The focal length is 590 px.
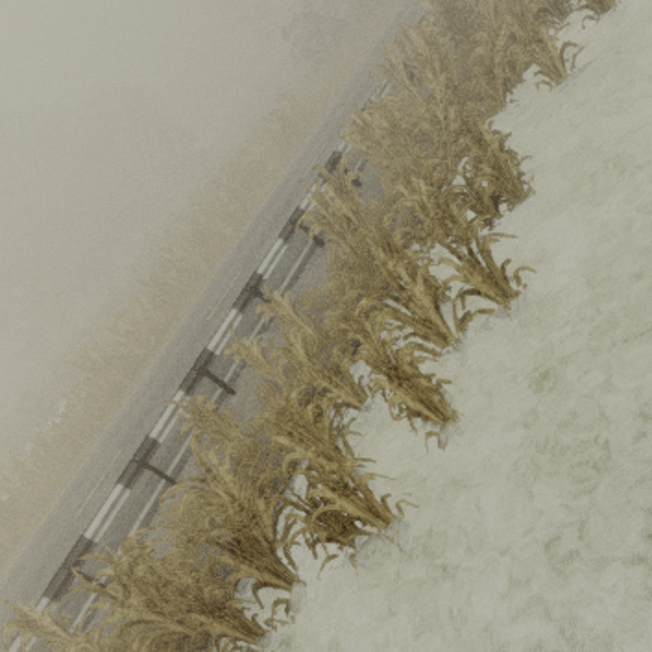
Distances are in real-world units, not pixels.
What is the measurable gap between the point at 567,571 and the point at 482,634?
36.3 inches

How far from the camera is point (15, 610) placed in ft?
24.2

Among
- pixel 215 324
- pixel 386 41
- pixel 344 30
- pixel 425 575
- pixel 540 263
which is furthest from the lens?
pixel 344 30

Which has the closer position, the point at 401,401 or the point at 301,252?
the point at 401,401

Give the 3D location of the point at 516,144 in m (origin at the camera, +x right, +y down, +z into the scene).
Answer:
(3.46, -3.28, 11.20)

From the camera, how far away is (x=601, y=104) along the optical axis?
9.85 m

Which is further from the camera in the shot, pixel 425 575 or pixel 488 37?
pixel 488 37

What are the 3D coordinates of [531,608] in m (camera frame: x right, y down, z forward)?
(1.70, 2.38, 4.87)

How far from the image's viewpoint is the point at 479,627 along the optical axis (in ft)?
16.7

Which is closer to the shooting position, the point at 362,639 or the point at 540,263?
the point at 362,639

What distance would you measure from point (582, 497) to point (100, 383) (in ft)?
59.3

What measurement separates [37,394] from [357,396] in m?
31.0

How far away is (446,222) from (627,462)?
4361 millimetres

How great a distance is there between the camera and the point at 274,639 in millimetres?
6330

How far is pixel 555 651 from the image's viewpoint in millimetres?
4494

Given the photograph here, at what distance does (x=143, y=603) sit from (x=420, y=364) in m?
4.80

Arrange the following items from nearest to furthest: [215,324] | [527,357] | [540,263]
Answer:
[527,357] → [540,263] → [215,324]

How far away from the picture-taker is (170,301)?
22489 millimetres

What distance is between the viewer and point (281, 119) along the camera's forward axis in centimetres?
2668

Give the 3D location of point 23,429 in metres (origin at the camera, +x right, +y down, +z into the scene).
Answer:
(-15.99, 5.50, 30.25)

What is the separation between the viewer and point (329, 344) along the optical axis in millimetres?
9552

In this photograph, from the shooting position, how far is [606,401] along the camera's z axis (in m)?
5.76
